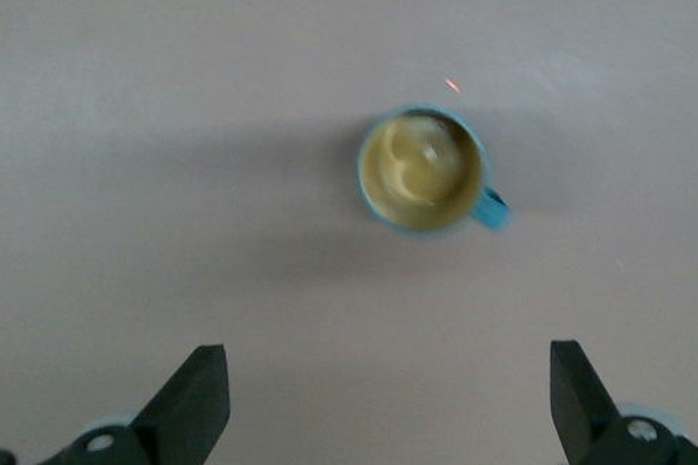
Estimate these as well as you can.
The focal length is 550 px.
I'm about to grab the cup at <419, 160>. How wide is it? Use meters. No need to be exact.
0.10 m
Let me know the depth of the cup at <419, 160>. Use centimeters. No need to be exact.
42 cm
